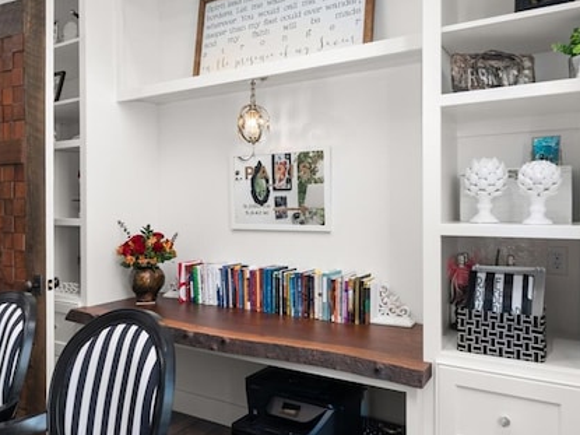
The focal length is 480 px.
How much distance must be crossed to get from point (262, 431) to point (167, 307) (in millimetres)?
905

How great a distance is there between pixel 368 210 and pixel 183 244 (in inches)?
48.7

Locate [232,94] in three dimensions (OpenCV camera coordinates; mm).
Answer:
(-327, -707, 2769)

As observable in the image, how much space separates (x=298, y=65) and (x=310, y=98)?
1.05 ft

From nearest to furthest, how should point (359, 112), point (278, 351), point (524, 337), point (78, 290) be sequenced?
1. point (524, 337)
2. point (278, 351)
3. point (359, 112)
4. point (78, 290)

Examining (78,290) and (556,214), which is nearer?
(556,214)

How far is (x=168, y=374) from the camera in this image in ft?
4.53

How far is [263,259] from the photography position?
2700 millimetres

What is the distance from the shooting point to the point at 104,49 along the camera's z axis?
8.96 feet

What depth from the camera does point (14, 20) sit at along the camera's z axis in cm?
246

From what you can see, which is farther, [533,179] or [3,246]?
[3,246]

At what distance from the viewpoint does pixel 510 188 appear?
6.01 feet

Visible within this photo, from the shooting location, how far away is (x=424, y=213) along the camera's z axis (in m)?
1.73

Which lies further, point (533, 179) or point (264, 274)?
point (264, 274)

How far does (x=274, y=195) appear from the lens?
8.60 ft

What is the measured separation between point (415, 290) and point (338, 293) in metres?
0.36

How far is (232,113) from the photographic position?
2.77 meters

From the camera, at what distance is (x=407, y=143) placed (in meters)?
2.24

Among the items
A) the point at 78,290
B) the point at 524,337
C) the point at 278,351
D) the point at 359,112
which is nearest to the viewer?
the point at 524,337

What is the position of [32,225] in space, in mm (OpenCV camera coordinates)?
(-1277, 41, 2432)

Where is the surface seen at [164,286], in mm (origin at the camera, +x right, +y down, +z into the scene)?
(-781, 425, 3032)

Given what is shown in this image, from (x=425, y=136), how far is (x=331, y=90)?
0.87 m

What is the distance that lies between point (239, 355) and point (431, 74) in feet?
4.40
